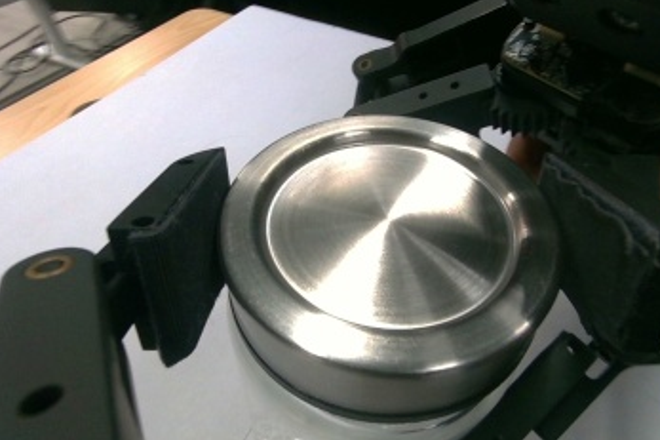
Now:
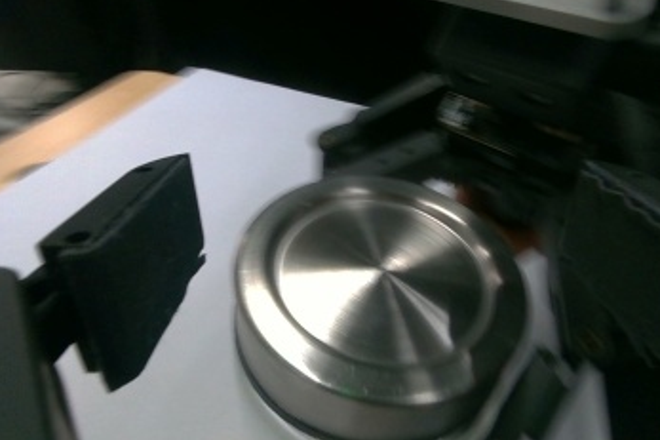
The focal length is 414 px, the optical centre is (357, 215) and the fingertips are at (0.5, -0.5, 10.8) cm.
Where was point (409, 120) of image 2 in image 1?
[463, 48]
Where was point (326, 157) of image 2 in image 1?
[361, 85]
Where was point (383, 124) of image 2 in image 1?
[429, 50]
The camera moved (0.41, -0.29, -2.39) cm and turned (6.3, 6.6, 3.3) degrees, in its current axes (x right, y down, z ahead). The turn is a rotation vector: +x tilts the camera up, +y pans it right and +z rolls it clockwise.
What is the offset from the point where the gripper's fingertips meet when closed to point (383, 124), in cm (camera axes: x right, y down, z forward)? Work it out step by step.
Same point in image 1: (429, 50)
Lens distortion: small
Corrected for the turn = (429, 50) rotated by (-6.3, -6.6, -3.3) degrees = (371, 100)
Parallax in y = 100 - 124 = -24 px
Pixels from centre = 100 - 215 = -115 px
Depth = (focal length * move down - pixels from centre * move ahead) / parallax = (414 * (-0.29) - (-115) * (-2.39)) / (-24) = (-120.06 - 274.85) / (-24) = -394.91 / (-24) = 16.5 cm
Right of the camera = (x - centre x) * depth / focal length = (383 - 357) * 16.5 / 414 = 1.0 cm
Down from the camera = (y - centre y) * depth / focal length = (124 - 215) * 16.5 / 414 = -3.6 cm
Offset = (right, down, depth) - fingertips = (1.0, -3.6, 16.5) - (0.5, -0.5, 10.8) = (0.5, -3.1, 5.7) cm
Between the fingers? no
